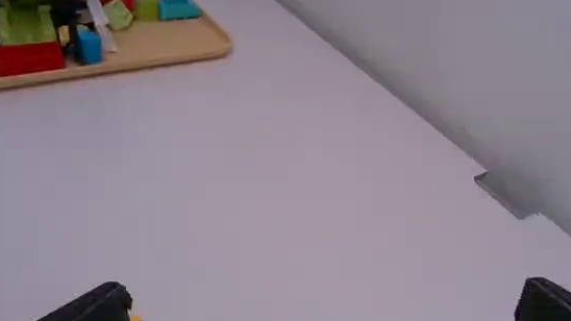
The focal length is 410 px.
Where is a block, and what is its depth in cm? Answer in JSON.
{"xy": [179, 7], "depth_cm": 60.7}
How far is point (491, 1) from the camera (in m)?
0.430
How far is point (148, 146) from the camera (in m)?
0.396
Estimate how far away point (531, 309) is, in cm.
8.9
